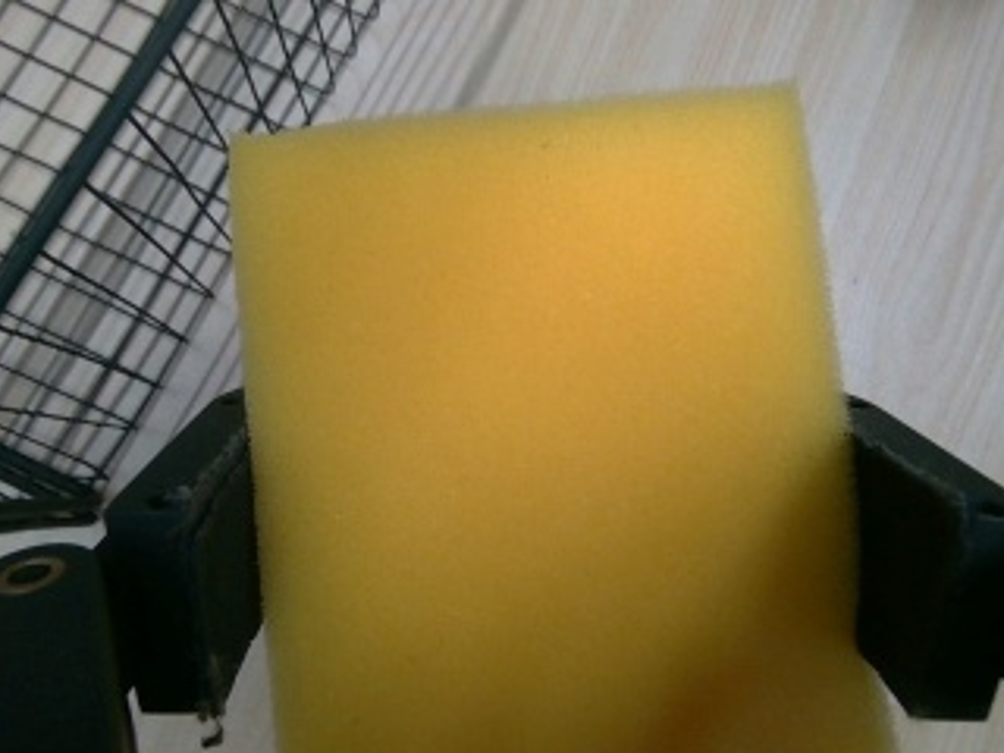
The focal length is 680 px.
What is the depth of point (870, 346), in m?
0.192
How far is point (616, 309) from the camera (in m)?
0.077
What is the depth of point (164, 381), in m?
0.176
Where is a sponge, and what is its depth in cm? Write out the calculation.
Pixel: (531, 425)
Endpoints: (255, 470), (842, 417)
Size in pixels = √((842 − 255)² + (470 − 417)²) = 589 px
Real size ≈ 6.9 cm
Depth = focal length × real size ÷ size in pixels = 680 × 6.9 ÷ 589 = 8.0 cm
